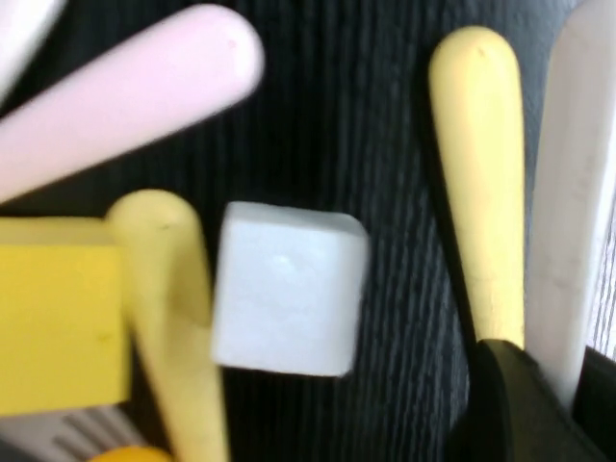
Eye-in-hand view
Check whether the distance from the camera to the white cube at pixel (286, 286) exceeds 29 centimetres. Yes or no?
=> No
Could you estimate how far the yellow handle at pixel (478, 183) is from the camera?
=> 16 centimetres
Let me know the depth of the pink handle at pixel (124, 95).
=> 14 centimetres
